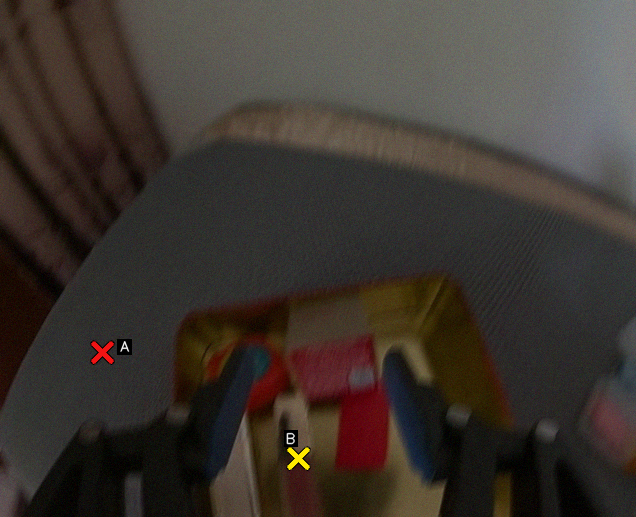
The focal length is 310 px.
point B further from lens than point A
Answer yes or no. No.
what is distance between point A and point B 0.190 m.
